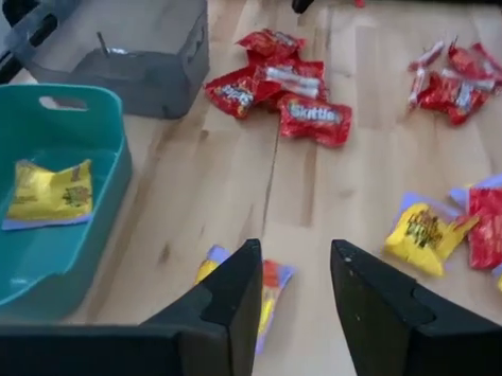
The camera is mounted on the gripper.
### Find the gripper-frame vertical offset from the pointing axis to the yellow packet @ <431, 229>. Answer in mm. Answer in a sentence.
For the arm to point straight at the yellow packet @ <431, 229>, its up/down shift in the gripper's own frame is 73 mm down.

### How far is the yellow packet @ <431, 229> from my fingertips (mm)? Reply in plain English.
Straight-line range from the fingertips to the yellow packet @ <431, 229>: 225 mm.

